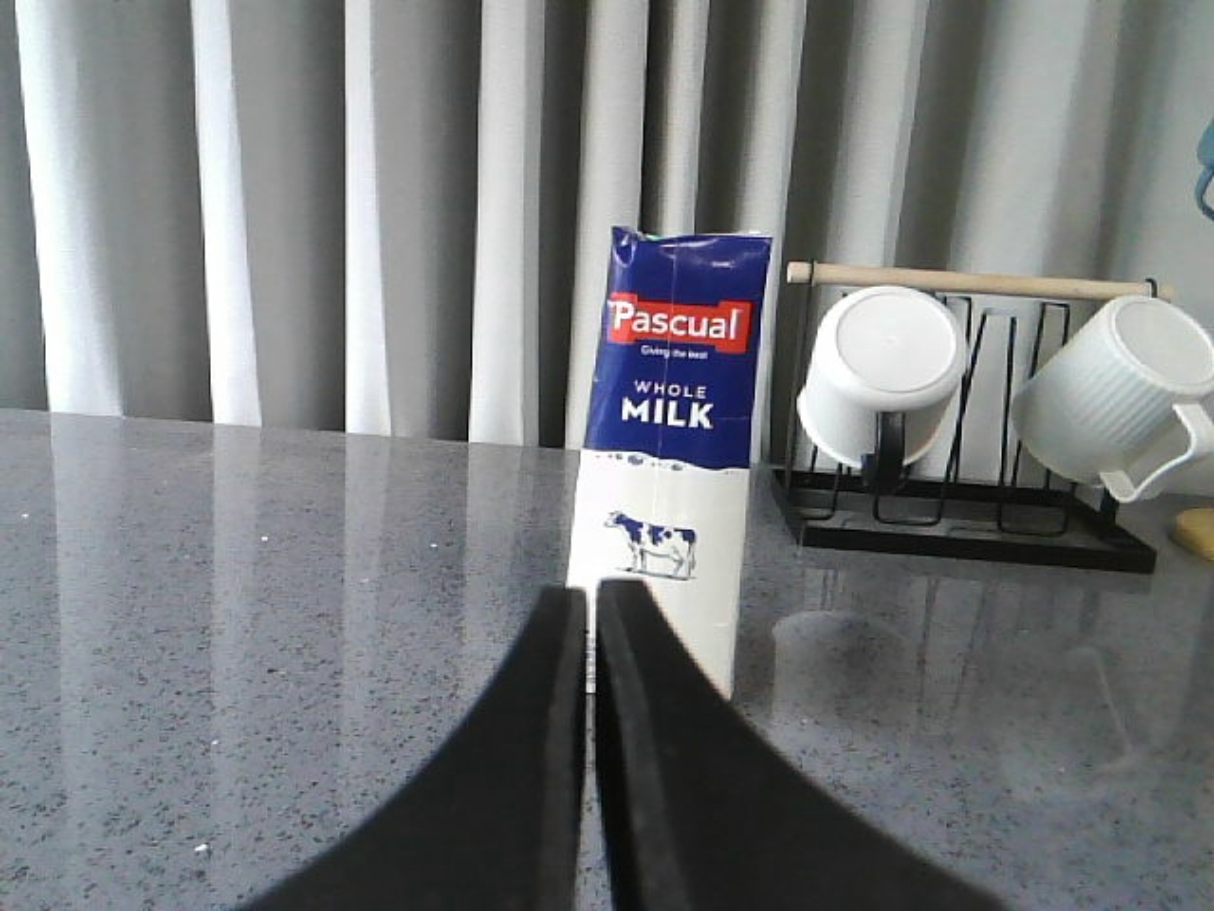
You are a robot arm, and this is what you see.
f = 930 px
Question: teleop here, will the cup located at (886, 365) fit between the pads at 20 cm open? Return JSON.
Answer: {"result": true}

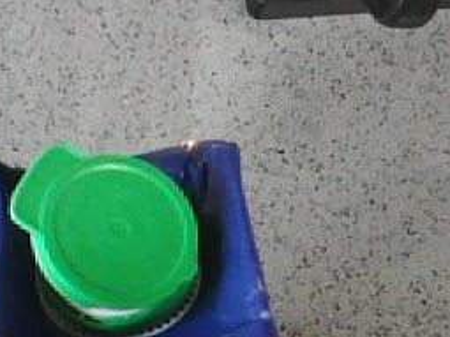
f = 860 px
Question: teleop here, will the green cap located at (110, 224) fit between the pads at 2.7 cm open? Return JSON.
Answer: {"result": false}

